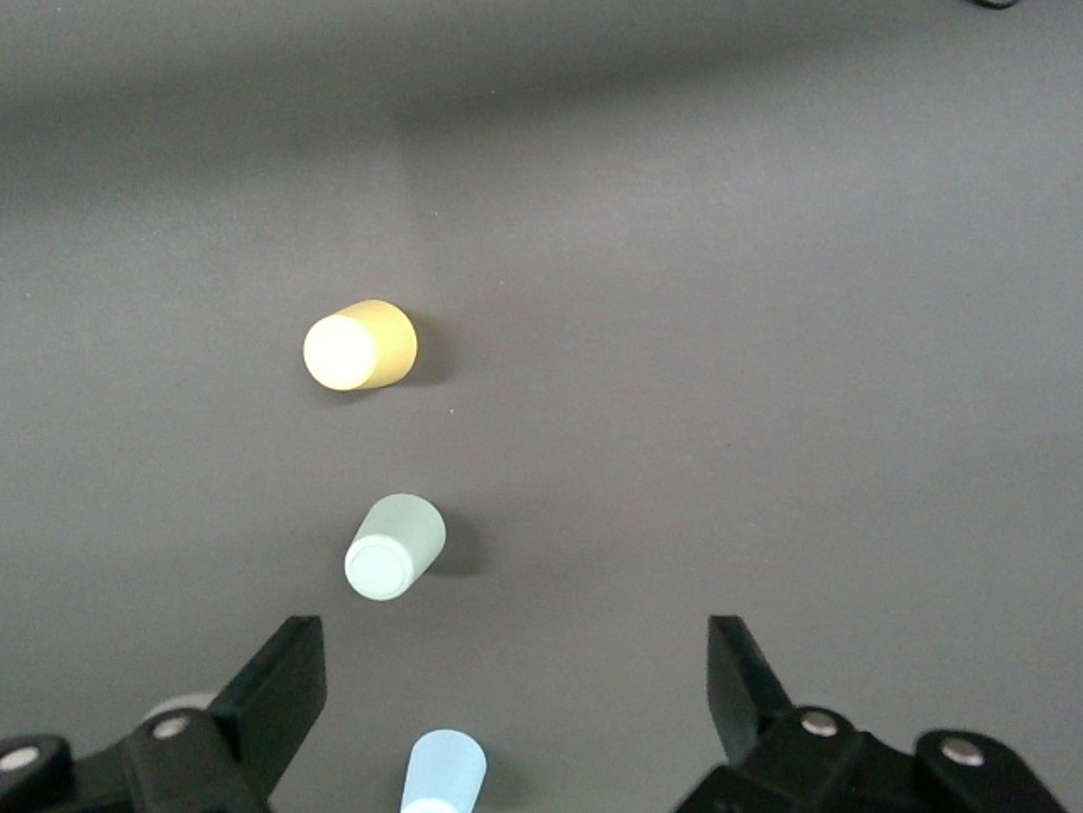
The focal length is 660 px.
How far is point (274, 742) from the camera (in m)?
0.125
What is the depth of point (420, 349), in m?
0.578
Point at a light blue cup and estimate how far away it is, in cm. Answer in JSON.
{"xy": [445, 771], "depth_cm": 59.6}
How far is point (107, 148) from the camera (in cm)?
55.4
